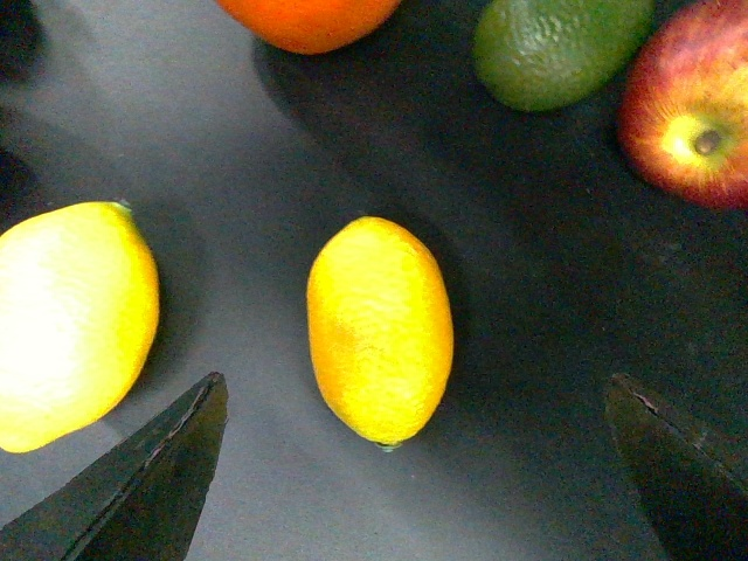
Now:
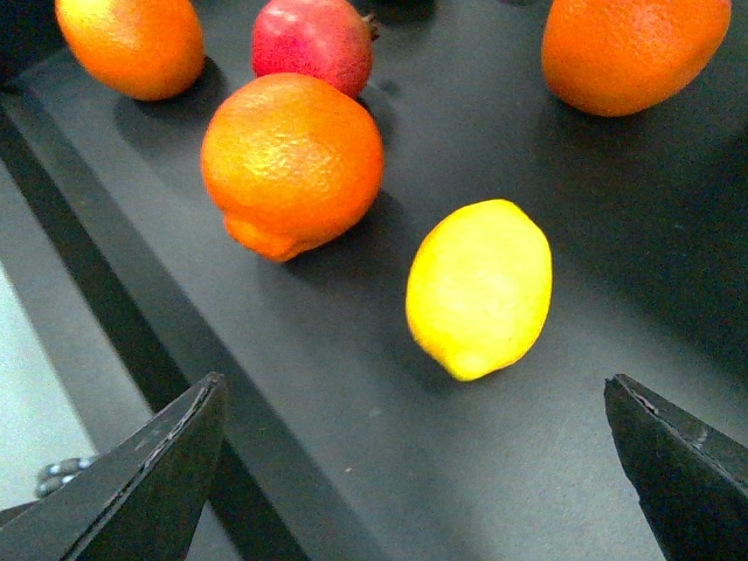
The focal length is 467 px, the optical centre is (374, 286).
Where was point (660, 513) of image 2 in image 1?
on the gripper
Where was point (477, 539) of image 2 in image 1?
out of view
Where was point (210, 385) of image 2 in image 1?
on the gripper
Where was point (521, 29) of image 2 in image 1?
out of view
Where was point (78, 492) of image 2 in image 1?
on the gripper
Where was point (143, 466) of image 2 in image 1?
on the gripper
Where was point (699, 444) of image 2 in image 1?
on the gripper
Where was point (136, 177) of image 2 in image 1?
out of view
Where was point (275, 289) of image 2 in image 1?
out of view
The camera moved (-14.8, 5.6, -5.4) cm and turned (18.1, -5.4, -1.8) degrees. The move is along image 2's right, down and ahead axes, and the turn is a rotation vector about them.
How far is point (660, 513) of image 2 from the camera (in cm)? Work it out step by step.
Same point in image 1: it moves with the camera, so can't triangulate
Estimated depth ≈ 8.4 cm
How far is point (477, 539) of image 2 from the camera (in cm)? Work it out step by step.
Same point in image 1: out of view, so can't triangulate
Estimated depth ≈ 20.3 cm
